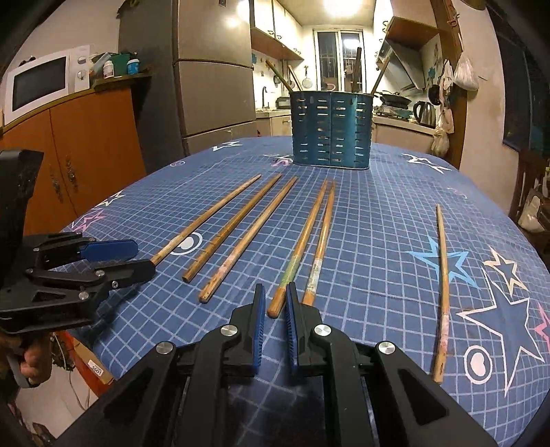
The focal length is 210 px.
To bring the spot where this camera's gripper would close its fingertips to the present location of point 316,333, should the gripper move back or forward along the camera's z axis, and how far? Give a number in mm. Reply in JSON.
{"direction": "back", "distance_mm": 53}

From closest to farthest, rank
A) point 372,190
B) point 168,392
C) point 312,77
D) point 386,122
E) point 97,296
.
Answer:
point 168,392, point 97,296, point 372,190, point 386,122, point 312,77

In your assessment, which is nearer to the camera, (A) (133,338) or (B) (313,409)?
(B) (313,409)

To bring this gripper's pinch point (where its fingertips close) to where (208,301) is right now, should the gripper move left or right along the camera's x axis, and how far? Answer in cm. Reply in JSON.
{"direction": "left", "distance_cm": 4.4}

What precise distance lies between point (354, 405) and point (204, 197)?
282mm

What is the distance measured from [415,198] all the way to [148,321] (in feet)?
1.079

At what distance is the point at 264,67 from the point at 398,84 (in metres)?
1.732

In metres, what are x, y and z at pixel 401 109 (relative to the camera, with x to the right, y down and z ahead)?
(1.177, -1.150, 1.449)

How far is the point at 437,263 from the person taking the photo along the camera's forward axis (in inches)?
5.51

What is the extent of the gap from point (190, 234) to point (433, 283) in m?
0.221

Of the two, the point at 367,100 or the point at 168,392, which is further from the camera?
the point at 367,100

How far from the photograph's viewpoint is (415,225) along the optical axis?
0.191 m

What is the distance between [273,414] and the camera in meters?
0.070

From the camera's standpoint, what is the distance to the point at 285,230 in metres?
0.196

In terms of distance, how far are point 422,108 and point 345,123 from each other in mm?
1481

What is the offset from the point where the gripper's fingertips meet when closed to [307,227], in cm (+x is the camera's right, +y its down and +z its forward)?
(3.0, -4.3, 6.5)

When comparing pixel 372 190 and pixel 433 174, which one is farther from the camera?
pixel 433 174

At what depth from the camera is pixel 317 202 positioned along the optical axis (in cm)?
23.7

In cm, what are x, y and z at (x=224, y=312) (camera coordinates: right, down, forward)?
(-3.0, 4.8, 12.3)

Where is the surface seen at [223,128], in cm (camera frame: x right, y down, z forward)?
(-24.2, -51.2, 91.3)

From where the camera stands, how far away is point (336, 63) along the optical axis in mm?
2415

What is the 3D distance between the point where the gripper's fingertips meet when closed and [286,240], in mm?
62

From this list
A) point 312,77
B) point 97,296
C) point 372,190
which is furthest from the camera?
point 312,77

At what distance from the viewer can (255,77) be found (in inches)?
81.20

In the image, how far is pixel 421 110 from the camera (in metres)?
1.106

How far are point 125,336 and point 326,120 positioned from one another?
0.382 m

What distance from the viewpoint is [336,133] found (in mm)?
321
